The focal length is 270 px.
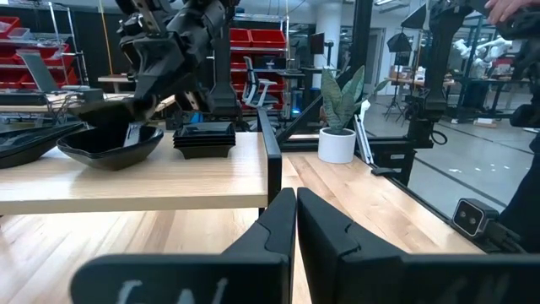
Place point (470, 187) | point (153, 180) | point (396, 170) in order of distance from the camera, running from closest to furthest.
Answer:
point (153, 180)
point (396, 170)
point (470, 187)

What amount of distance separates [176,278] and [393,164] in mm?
875

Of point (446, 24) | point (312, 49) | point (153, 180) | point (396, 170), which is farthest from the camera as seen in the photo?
point (312, 49)

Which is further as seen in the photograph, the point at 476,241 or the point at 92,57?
the point at 92,57

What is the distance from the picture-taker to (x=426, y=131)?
827mm

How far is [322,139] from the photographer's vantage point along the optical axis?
701mm

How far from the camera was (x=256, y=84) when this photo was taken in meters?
3.470

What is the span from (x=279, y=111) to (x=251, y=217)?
124.64 inches

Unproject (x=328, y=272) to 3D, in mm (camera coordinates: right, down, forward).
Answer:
(14, 29, 68)

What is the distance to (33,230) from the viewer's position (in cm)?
41.5

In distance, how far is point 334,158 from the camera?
694 mm

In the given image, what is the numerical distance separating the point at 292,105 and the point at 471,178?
209.2 cm

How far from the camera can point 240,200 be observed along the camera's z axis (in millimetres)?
230

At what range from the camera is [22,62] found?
11.522 ft

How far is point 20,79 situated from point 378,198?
4729 millimetres

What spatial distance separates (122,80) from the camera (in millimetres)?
3434

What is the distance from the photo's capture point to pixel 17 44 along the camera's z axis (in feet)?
11.347

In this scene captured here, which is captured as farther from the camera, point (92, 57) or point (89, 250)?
point (92, 57)

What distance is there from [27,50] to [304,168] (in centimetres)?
451.2

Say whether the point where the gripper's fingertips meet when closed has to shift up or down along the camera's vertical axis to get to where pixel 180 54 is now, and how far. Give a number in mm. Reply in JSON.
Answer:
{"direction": "up", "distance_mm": 139}

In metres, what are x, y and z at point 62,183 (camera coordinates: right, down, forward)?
(-0.179, 0.024, 0.230)

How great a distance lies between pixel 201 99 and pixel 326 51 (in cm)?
351.9

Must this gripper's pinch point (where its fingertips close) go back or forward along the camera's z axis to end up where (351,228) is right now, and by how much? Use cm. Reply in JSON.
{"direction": "back", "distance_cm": 3.8}

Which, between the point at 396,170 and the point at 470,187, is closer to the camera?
the point at 396,170

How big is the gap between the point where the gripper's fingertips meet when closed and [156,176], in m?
0.179

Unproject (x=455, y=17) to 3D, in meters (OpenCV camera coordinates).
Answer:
(0.433, -0.326, 0.639)

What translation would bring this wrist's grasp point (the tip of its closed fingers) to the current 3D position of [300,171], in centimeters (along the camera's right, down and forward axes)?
(5.8, 1.9, 54.1)
